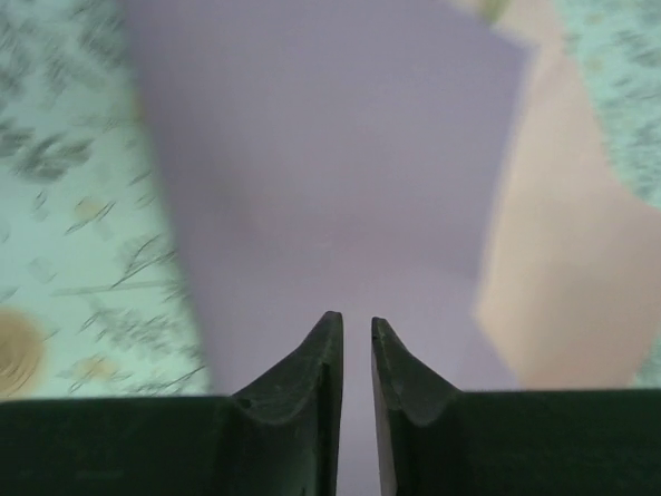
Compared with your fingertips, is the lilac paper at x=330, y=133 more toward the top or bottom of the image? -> top
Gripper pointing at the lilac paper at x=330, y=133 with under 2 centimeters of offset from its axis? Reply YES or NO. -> NO
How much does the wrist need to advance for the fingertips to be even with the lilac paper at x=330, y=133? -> 0.16 meters
